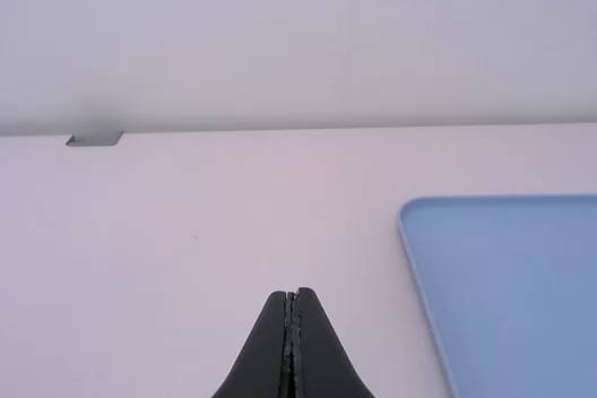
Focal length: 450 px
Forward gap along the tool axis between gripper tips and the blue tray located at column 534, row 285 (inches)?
7.8 in
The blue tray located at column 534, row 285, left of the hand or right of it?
right
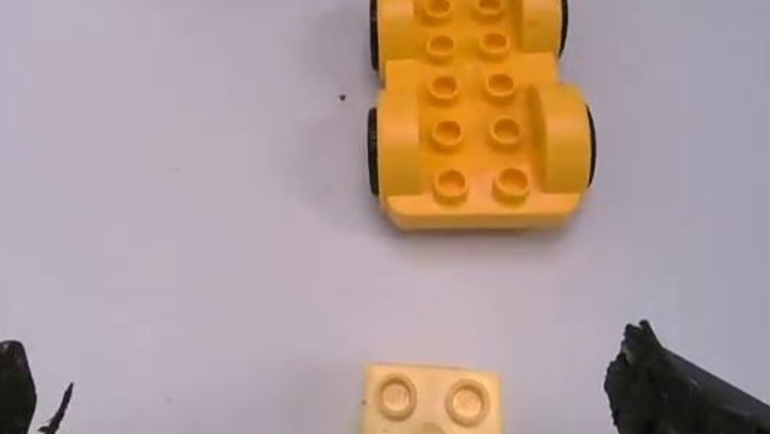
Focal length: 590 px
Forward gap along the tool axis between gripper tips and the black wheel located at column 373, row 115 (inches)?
3.5 in
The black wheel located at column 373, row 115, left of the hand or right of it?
right
